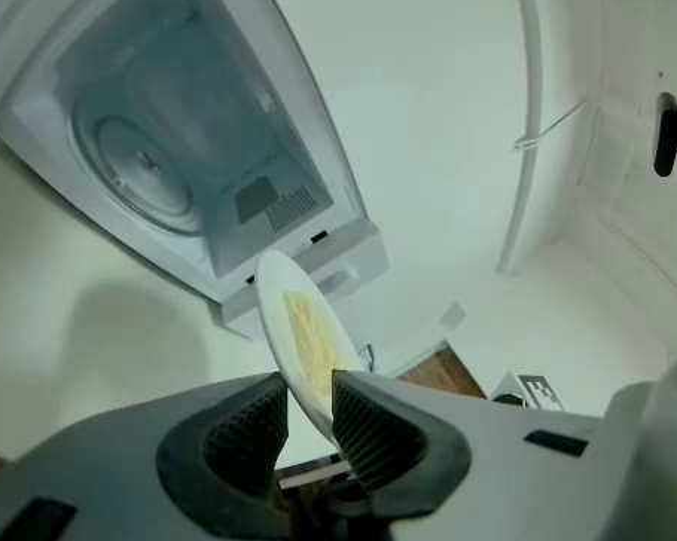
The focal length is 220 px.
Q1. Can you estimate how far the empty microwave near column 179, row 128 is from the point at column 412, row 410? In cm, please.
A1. 49.1

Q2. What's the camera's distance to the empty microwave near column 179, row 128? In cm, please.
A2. 30.3

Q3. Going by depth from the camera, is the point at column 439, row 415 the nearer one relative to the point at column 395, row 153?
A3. Yes.

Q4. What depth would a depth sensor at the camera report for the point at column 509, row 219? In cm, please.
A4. 137.4

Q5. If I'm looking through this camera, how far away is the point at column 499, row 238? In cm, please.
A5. 148.3

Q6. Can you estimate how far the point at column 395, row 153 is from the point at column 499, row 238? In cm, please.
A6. 126.0

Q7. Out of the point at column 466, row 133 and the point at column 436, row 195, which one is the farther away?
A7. point at column 436, row 195

